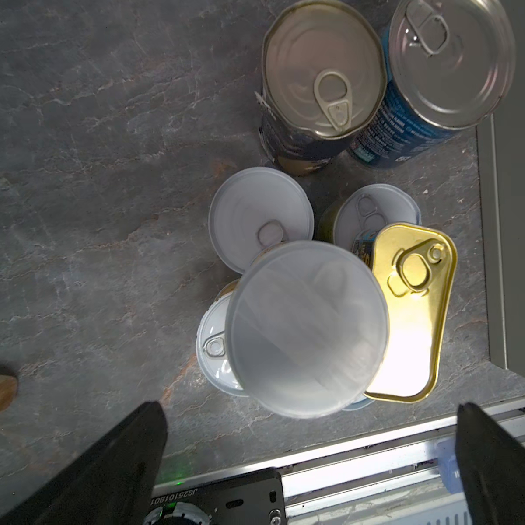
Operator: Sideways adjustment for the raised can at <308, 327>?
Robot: right 0.2 cm
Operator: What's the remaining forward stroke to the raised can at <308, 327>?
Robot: 3.9 cm
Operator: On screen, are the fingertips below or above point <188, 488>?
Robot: above
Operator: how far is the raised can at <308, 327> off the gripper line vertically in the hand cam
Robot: up 0.4 cm
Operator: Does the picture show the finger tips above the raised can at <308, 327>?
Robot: no
